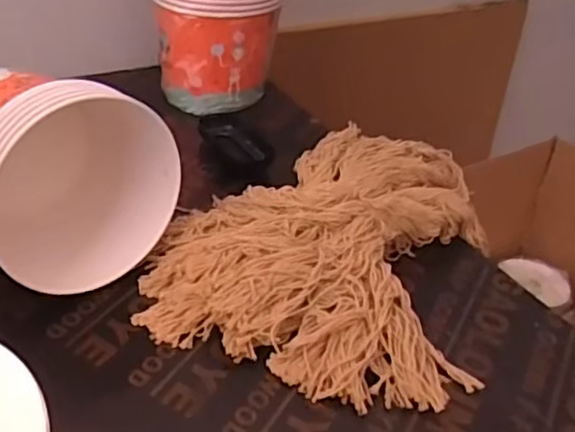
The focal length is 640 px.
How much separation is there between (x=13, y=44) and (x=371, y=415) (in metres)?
0.674

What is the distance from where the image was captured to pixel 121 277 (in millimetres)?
550

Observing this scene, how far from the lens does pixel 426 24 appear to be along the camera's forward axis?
1451mm

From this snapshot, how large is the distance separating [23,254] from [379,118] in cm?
120.4

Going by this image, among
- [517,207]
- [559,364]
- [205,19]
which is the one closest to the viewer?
[559,364]

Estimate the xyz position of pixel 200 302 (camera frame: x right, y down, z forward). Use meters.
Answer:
(-0.070, 0.069, 0.513)

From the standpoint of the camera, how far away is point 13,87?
0.517m

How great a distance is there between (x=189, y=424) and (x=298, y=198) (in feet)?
0.727

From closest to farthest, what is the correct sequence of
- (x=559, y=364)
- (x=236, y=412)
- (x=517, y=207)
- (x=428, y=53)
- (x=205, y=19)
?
1. (x=236, y=412)
2. (x=559, y=364)
3. (x=205, y=19)
4. (x=517, y=207)
5. (x=428, y=53)

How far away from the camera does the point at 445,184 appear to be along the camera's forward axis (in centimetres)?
67.4

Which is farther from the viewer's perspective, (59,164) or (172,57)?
(172,57)

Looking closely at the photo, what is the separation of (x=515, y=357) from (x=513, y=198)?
883 mm

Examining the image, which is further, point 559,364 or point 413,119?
point 413,119

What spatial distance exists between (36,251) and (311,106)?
120.0 centimetres

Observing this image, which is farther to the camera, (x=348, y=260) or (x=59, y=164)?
(x=59, y=164)

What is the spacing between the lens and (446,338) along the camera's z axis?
1.748 ft

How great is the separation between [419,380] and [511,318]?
123 mm

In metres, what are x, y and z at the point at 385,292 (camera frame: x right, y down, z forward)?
(0.077, 0.060, 0.515)

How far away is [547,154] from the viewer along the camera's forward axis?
1.188 metres

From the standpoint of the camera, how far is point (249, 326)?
497 millimetres

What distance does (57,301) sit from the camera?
0.528 meters

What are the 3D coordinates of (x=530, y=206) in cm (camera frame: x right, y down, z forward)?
(47.6, -2.0, 129.7)

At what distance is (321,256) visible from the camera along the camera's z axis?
0.531m
